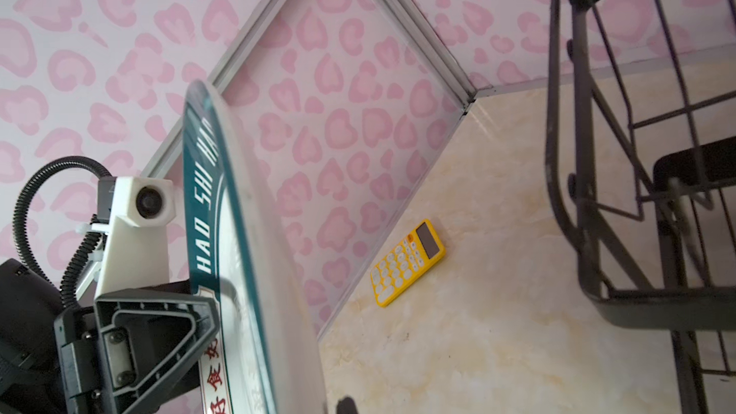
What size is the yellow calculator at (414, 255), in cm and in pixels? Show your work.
True size ≈ 13.7 cm
Opposite edges: (374, 292), (437, 235)
Size in pixels = √((437 - 374)² + (292 - 235)²) = 85 px
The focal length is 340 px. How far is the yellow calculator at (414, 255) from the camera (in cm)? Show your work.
Depth = focal length × true size / size in pixels = 340 × 13.7 / 85 = 54.8 cm
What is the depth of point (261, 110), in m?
0.605
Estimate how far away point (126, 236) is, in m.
0.224
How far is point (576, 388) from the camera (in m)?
0.312
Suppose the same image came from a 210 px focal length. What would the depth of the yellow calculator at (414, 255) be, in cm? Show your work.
Depth = focal length × true size / size in pixels = 210 × 13.7 / 85 = 33.8 cm
